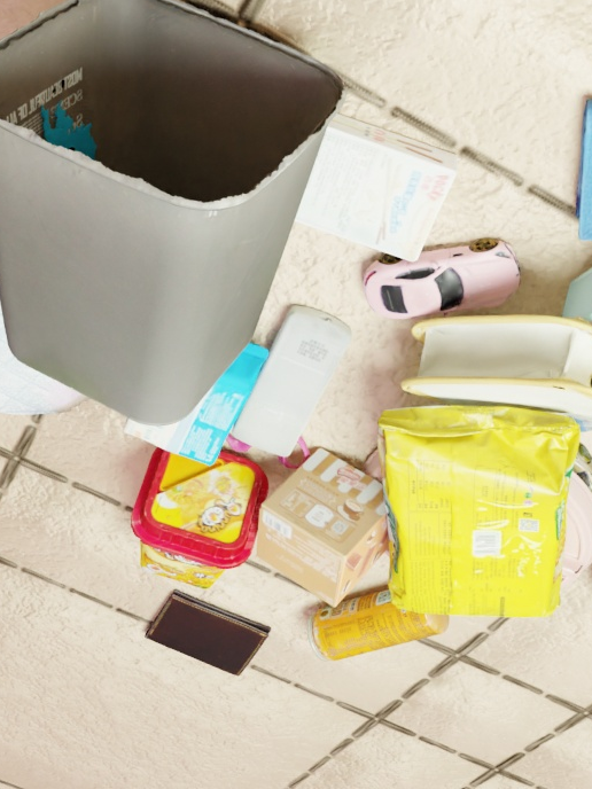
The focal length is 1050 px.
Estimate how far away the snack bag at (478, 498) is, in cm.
87.9
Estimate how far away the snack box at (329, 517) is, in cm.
96.5
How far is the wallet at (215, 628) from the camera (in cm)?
120.8
